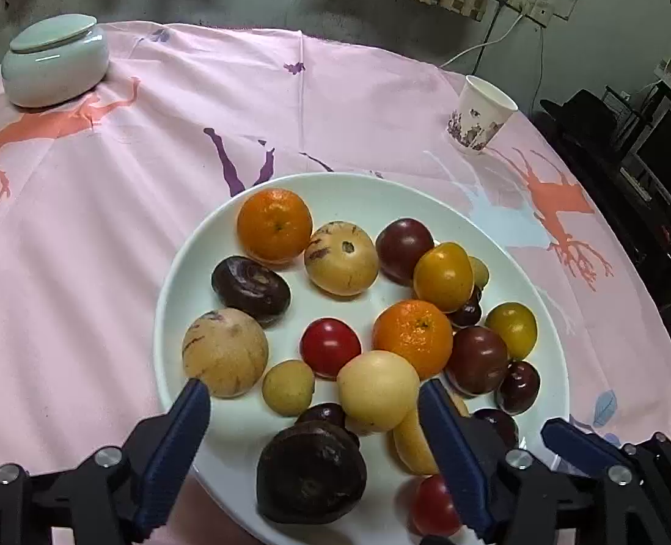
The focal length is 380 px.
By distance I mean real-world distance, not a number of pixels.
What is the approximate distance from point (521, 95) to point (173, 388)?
4.587 feet

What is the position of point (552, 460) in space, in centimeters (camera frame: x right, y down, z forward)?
(13.1, 10.9, 17.5)

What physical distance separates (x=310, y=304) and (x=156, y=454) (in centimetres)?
15.8

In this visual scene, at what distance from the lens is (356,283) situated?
8.68 inches

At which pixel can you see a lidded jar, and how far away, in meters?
(55, 60), 0.263 meters

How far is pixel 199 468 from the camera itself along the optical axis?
5.10 inches

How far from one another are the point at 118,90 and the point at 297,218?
0.305 metres

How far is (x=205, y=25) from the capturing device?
0.843 metres

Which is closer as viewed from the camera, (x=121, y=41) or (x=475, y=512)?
(x=475, y=512)

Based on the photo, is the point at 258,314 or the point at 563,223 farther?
the point at 563,223

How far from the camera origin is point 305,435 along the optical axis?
138 millimetres

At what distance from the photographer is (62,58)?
0.268 meters

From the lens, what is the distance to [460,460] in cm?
8.2

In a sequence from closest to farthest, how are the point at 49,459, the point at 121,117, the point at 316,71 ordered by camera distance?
the point at 49,459 → the point at 121,117 → the point at 316,71

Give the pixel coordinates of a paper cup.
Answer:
(481,118)

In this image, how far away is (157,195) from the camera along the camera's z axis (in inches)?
10.01

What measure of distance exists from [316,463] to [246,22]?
42.93 inches

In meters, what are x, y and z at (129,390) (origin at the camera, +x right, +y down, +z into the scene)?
(-0.108, 0.062, 0.169)

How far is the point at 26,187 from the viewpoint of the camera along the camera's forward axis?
0.224 meters

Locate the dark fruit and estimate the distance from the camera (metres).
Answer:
(310, 478), 0.128 metres
